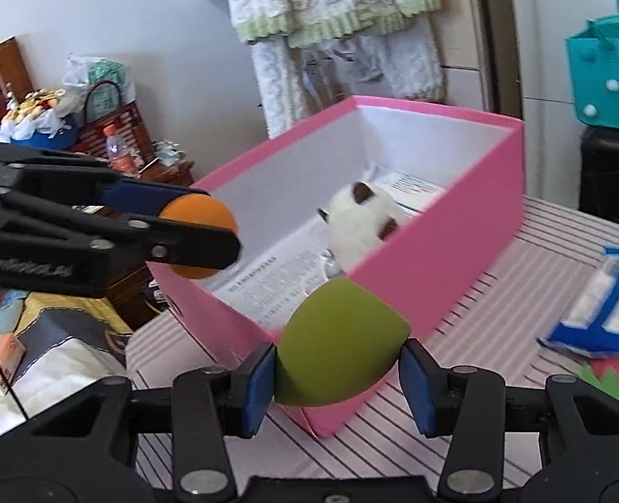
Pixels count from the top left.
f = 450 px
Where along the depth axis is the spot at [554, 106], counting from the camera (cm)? Approx. 99.4 cm.
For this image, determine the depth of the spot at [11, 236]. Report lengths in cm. Approx. 12.4 cm.
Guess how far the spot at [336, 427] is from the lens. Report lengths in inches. Approx. 11.2 in.
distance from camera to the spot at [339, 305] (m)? Approx. 0.136 m.
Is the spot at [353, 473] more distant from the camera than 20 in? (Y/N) N.
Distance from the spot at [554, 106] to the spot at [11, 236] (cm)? Approx. 118.8 cm.
